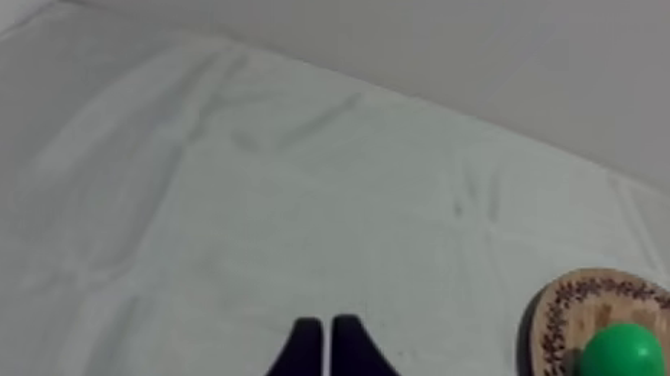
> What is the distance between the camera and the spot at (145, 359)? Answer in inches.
About 11.7 in.
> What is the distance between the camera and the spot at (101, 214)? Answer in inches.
About 15.0 in.
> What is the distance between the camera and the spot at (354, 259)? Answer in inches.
About 16.3 in.
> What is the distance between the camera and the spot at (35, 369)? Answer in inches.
About 10.7 in.
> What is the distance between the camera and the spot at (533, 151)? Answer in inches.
About 25.9 in.
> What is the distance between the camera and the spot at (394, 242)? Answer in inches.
About 17.5 in.
